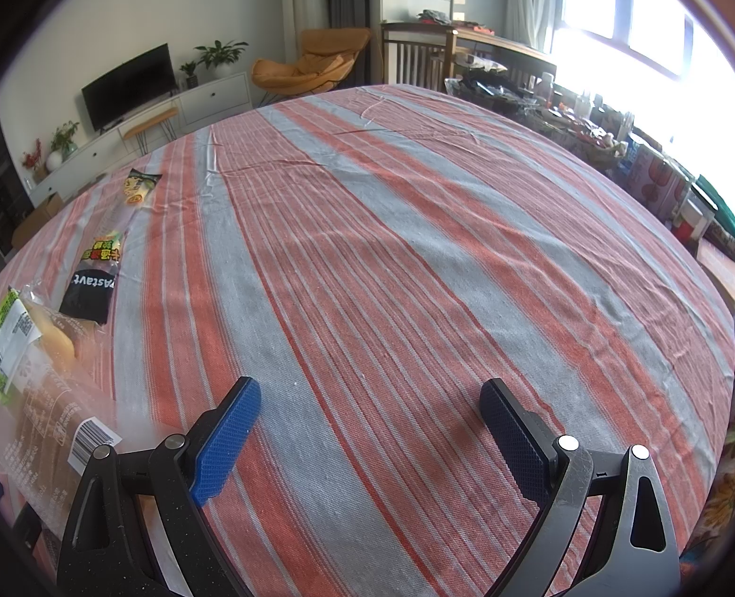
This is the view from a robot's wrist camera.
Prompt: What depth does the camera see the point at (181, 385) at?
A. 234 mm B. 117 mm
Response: B

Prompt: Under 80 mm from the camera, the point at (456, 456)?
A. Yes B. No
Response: B

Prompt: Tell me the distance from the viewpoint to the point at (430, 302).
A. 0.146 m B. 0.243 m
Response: A

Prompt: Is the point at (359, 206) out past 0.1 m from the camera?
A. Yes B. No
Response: A

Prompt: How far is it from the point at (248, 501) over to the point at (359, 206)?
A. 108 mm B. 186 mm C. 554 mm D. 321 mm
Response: B

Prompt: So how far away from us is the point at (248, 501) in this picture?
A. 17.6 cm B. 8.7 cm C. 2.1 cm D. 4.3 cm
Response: B

